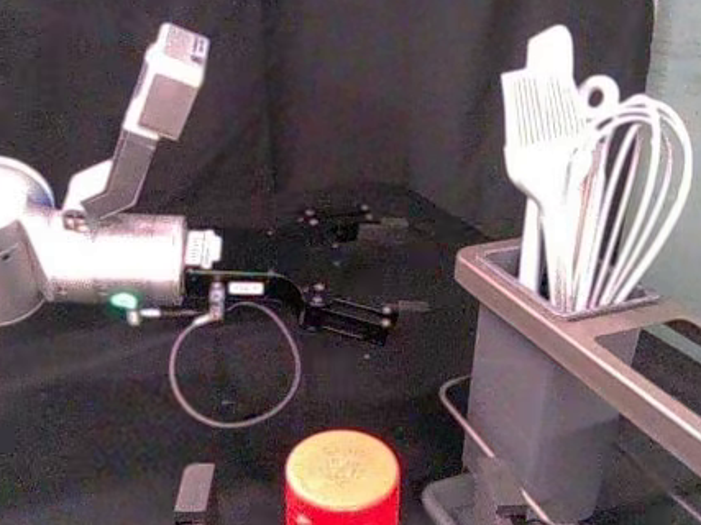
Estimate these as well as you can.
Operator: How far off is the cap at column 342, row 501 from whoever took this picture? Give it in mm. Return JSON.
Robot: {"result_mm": 155}
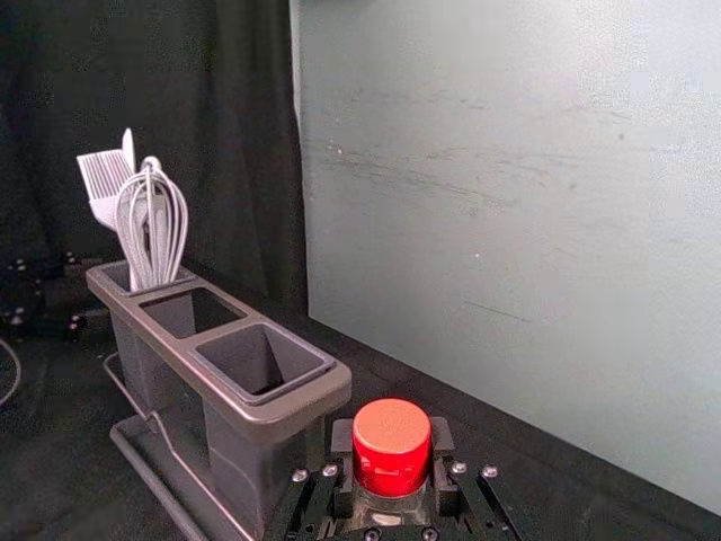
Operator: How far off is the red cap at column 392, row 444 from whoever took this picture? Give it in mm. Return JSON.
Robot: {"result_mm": 138}
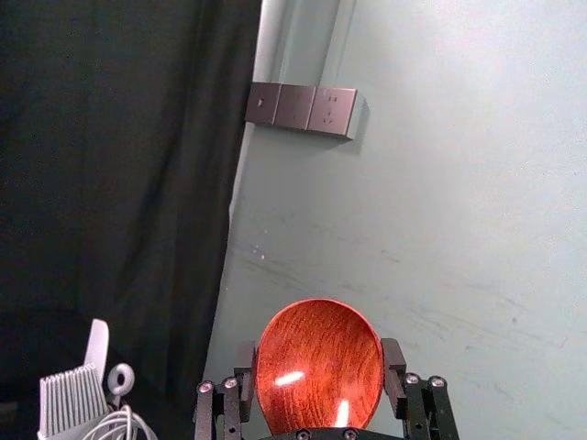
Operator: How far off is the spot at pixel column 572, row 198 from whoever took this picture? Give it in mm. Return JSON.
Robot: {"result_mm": 512}
